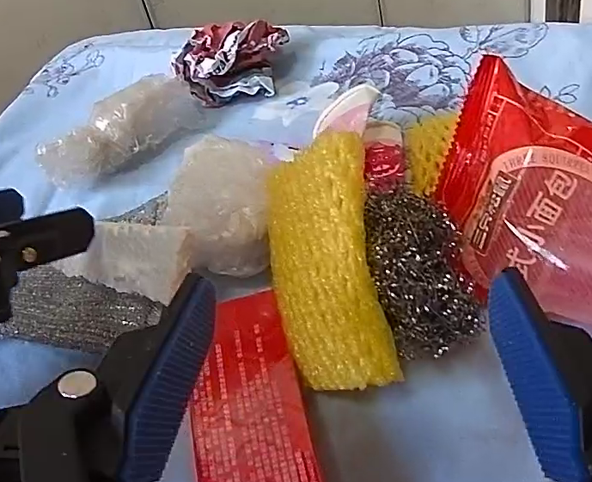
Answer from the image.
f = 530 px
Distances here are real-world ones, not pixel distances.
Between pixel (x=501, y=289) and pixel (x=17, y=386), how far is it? ~22.1 cm
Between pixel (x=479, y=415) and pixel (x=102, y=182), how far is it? ~24.9 cm
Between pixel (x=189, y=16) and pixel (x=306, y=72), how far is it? ~53.2 cm
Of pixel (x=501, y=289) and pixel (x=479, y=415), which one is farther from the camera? pixel (x=479, y=415)
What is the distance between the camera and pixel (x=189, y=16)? ~77.8 cm
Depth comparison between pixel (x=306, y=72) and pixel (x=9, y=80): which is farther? pixel (x=9, y=80)
